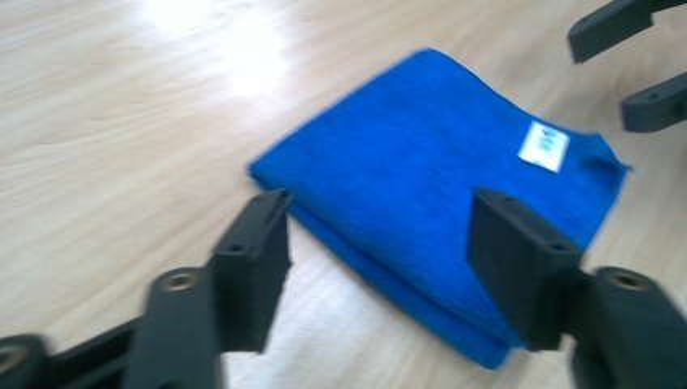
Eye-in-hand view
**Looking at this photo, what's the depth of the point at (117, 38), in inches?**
10.2 inches

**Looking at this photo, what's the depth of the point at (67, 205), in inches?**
6.9 inches

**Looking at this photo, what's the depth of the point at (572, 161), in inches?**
7.7 inches

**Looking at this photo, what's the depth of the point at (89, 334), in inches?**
5.6 inches

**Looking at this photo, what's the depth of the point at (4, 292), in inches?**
5.9 inches

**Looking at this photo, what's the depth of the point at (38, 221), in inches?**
6.7 inches

